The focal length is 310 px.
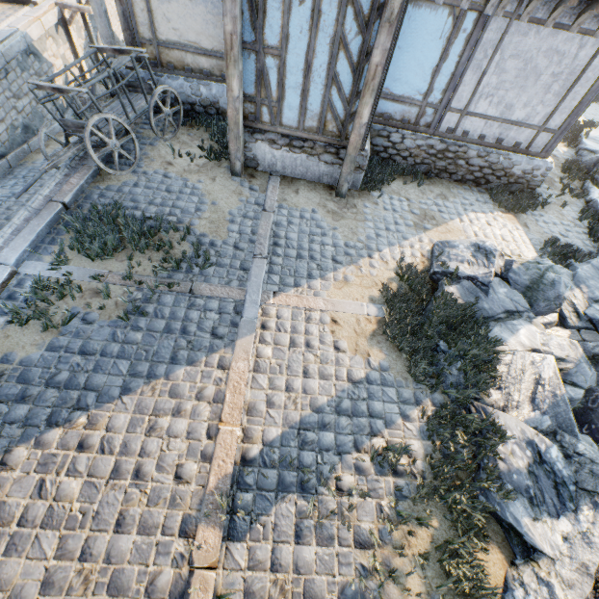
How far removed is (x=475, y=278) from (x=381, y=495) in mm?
4092

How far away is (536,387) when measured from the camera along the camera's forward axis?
4.89 m

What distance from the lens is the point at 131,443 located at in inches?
154

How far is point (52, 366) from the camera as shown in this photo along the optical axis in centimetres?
433

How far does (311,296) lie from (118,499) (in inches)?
154

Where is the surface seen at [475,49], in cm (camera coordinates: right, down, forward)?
(379, -539, 663)

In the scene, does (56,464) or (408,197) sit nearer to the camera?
(56,464)

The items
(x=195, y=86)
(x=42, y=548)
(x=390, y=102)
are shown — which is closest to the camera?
(x=42, y=548)

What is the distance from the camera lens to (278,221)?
6779mm

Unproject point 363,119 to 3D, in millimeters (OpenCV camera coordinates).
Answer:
(1280, -3586, 6148)

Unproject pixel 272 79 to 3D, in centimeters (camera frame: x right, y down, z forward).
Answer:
(-56, -449, 629)

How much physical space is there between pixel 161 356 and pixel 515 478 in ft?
17.1

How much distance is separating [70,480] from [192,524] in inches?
59.7

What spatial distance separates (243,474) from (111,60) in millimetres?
10384

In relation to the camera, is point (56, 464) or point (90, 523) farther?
point (56, 464)

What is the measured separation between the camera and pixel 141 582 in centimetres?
318

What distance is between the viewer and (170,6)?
7.17 meters

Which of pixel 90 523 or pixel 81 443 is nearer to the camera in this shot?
pixel 90 523

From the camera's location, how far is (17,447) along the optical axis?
372 cm

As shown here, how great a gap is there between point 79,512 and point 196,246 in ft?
13.9

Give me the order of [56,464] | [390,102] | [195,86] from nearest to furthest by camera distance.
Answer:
[56,464]
[390,102]
[195,86]

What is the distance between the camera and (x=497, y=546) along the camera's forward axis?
3759mm

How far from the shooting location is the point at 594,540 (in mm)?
3578
